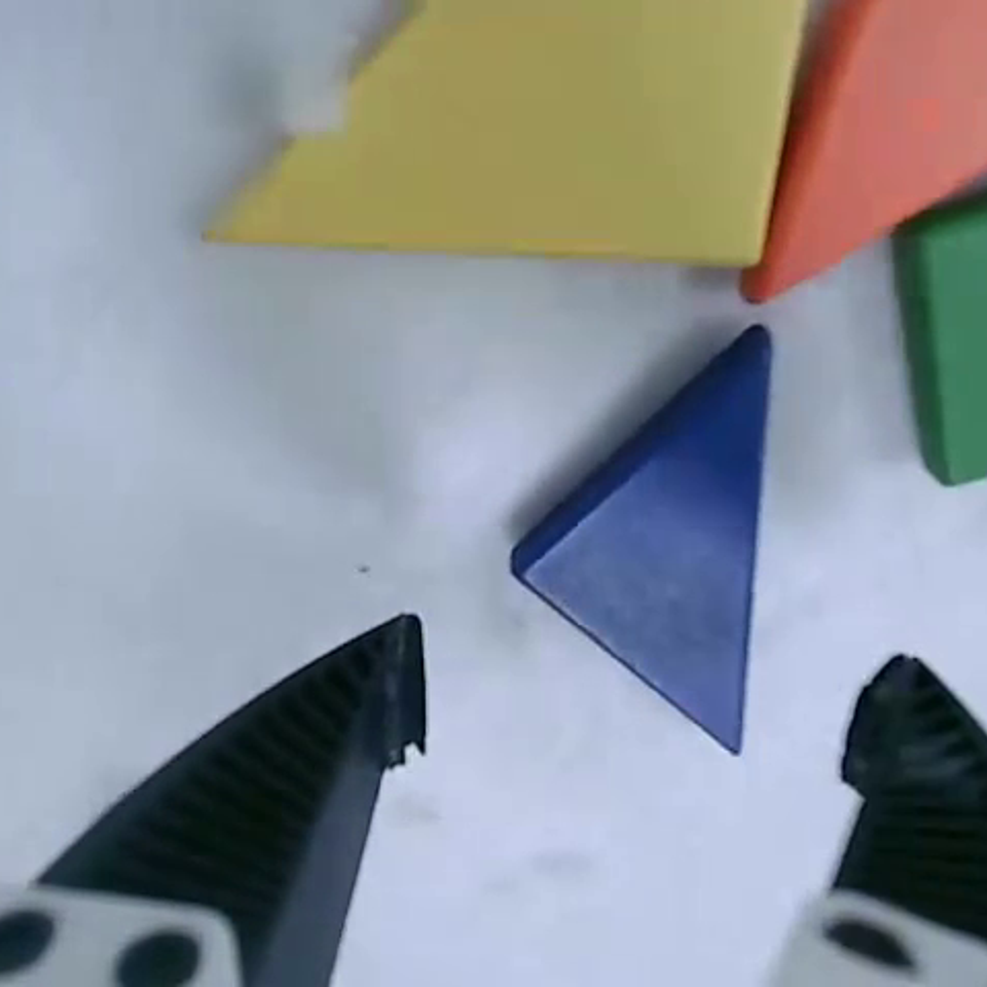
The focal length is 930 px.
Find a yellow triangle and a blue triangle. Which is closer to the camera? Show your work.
Yellow triangle: pixel (550, 124), depth ≈ 12.2 cm
Blue triangle: pixel (663, 545), depth ≈ 15.5 cm
Comparison: 12.2 < 15.5
Closer: yellow triangle
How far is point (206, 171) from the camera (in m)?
0.13
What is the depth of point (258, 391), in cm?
15.0
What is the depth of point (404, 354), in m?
0.15
